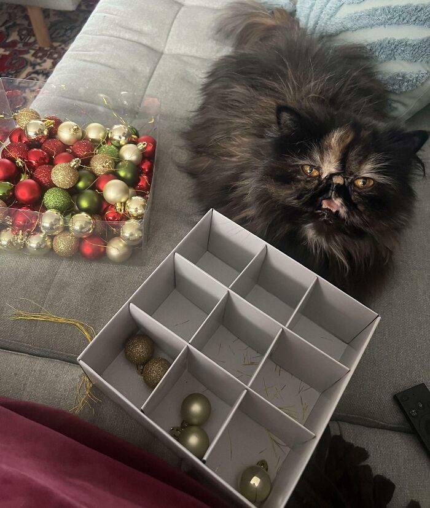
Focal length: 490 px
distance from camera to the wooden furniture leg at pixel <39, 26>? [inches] 41.3 inches
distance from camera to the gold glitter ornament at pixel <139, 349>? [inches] 20.2 inches
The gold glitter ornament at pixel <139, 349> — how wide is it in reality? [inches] 1.2 inches
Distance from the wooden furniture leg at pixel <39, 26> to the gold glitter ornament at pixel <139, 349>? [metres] 0.846 metres
